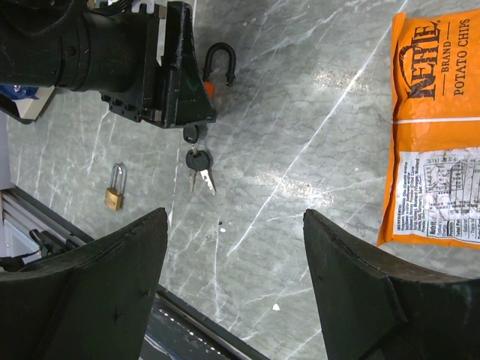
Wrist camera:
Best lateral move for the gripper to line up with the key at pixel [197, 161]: left.
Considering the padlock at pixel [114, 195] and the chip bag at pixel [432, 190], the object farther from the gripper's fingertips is the padlock.
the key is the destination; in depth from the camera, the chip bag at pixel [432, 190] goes farther
